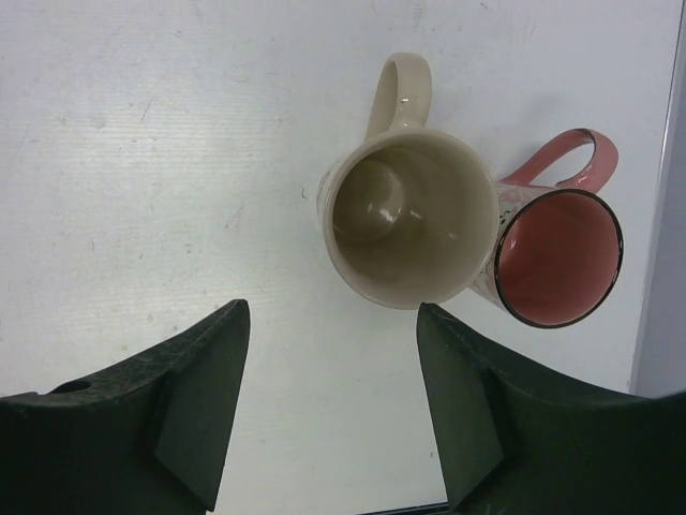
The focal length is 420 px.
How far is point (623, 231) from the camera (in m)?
0.391
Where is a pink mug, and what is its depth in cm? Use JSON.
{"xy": [553, 265], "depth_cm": 31.3}
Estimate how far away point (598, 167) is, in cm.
25.3
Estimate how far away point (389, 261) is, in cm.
29.6
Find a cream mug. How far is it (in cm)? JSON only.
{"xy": [408, 209], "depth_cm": 34.1}
